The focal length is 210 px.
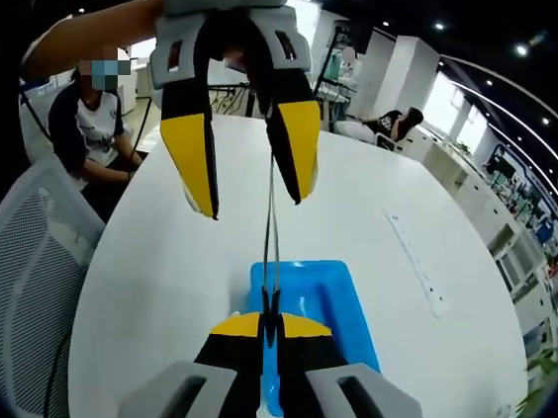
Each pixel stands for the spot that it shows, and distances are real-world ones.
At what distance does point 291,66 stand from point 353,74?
7.761ft

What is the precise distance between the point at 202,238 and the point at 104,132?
725 millimetres

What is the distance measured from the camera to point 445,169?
227.3 cm

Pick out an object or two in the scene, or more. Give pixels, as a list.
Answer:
- tweezers [272, 225]

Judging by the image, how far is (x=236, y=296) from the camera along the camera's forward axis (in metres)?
0.242

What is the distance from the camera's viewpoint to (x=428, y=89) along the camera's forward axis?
291.8 cm

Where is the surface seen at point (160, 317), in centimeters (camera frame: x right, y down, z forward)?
(-13.9, 12.6, 19.3)

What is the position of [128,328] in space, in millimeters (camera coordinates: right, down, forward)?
(-176, 137, 166)

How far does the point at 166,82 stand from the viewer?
82 millimetres

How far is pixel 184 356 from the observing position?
0.168m

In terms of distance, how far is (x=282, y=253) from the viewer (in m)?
0.311

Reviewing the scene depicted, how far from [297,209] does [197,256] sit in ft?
0.665

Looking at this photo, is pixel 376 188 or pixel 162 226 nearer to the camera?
pixel 162 226

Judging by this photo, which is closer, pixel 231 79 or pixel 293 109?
pixel 293 109

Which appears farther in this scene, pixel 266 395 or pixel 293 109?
pixel 266 395

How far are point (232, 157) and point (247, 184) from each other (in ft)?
0.363

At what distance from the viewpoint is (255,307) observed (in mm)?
214

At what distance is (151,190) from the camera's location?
34.2 cm
